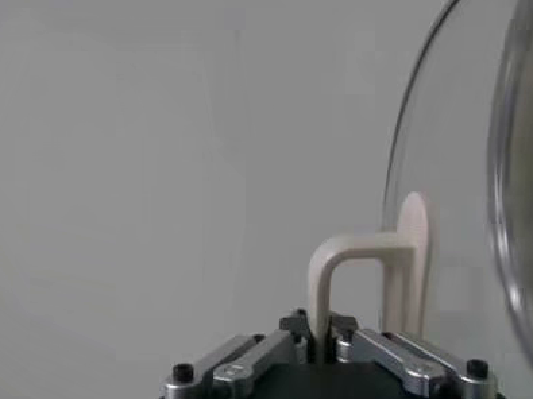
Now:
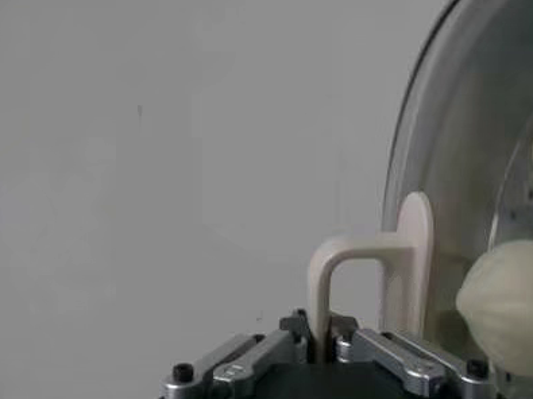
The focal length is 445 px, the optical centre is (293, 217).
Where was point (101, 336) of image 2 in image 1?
[203, 247]
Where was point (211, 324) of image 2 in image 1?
[303, 234]
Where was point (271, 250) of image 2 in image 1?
[360, 162]
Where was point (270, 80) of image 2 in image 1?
out of view
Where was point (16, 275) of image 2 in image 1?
[128, 194]
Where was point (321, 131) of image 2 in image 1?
[408, 46]
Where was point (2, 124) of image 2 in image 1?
[115, 57]
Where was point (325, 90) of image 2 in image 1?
[412, 6]
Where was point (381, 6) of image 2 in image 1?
out of view
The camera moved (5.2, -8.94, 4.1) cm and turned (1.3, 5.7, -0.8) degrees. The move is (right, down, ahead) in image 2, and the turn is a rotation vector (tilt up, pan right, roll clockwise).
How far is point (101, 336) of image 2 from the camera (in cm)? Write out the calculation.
Same point in image 1: (203, 247)
Lens distortion: small
With the camera's turn undone = (203, 247) rotated by (-1.3, -5.7, 0.8) degrees = (155, 256)
Shift in y = 256 − 336 = -80 px
Pixels from centre = 256 − 217 = 39 px
Depth = (focal length × move down − pixels from centre × move ahead) ÷ shift = (445 × (-8.94) − 39 × 4.1) ÷ (-80) = (-3978.3 − 159.9) ÷ (-80) = -4138.2 ÷ (-80) = 51.7 cm
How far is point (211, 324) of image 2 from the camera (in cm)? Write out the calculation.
Same point in image 1: (303, 234)
Lens distortion: small
With the camera's turn undone = (303, 234) rotated by (-1.3, -5.7, 0.8) degrees = (258, 244)
Shift in y = 244 − 324 = -80 px
Pixels from centre = 244 − 217 = 27 px
Depth = (focal length × move down − pixels from centre × move ahead) ÷ shift = (445 × (-8.94) − 27 × 4.1) ÷ (-80) = (-3978.3 − 110.7) ÷ (-80) = -4089 ÷ (-80) = 51.1 cm
